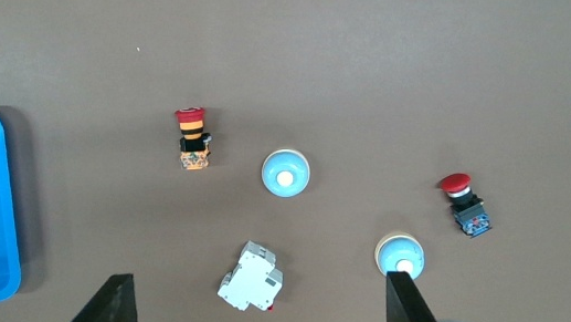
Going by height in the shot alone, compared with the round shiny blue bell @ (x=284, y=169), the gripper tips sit lower.
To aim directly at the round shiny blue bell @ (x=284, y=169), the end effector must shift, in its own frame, down.
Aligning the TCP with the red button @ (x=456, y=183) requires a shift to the right.
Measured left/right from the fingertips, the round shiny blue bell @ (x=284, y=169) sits 0.9 cm right.
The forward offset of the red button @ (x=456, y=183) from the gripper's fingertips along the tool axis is 37.9 cm.
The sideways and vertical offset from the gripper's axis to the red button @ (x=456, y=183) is 23.1 cm right and 6.0 cm down.
